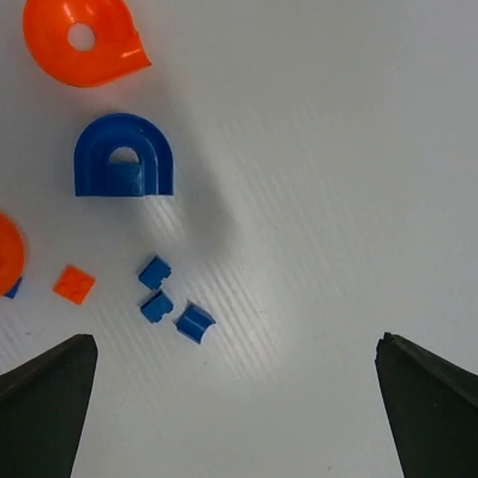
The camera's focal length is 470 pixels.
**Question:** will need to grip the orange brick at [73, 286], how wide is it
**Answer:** 17 mm

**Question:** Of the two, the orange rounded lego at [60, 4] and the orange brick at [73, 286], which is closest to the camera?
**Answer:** the orange rounded lego

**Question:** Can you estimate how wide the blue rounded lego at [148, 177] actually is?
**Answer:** 47 mm

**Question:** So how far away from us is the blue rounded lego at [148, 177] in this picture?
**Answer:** 236 mm

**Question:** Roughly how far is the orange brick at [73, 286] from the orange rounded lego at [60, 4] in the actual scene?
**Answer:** 132 mm

